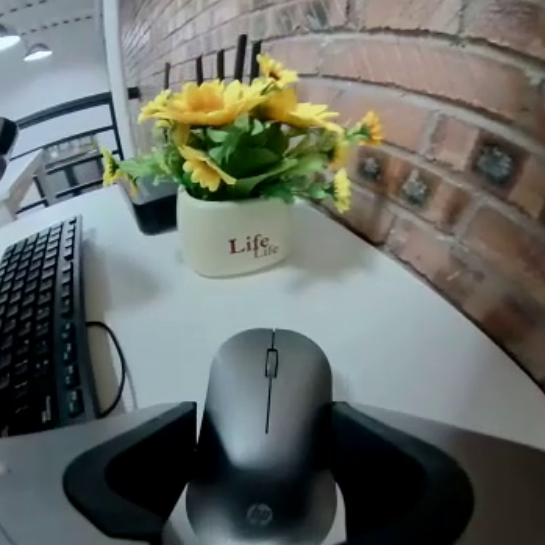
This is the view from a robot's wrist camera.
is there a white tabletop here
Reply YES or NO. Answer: YES
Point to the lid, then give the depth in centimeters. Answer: This photo doesn't show any lid.
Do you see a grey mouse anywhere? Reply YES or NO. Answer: YES
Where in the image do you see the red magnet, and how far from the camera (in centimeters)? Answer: This photo doesn't show any red magnet.
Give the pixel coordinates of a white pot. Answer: (230, 236)
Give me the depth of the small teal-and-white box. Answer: This image doesn't seem to have a small teal-and-white box in it.
